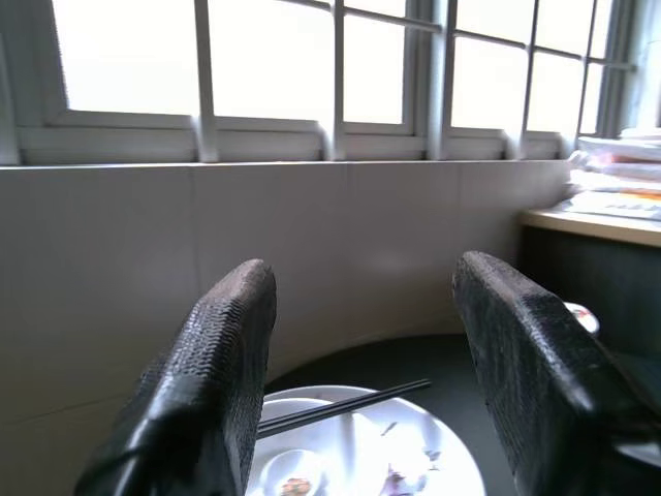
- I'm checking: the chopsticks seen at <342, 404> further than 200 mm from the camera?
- yes
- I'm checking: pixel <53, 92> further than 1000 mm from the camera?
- no
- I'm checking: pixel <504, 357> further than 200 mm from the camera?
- no
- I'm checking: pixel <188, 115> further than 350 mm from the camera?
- yes
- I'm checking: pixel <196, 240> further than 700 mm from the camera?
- no
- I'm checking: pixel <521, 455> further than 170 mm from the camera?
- no
